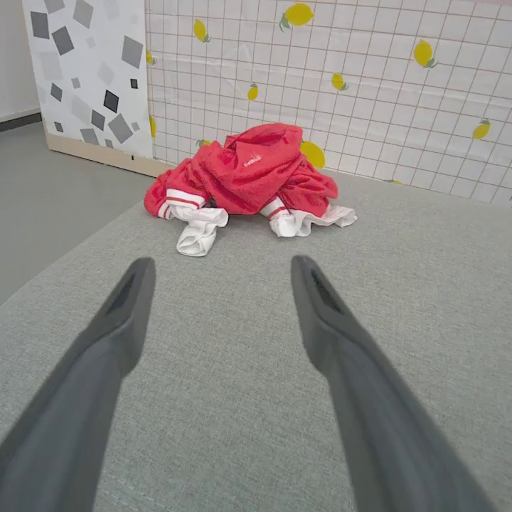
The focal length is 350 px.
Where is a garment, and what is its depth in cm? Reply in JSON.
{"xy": [252, 176], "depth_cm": 33.6}
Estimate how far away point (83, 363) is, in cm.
7.0
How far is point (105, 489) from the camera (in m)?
0.188
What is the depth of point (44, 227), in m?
1.026
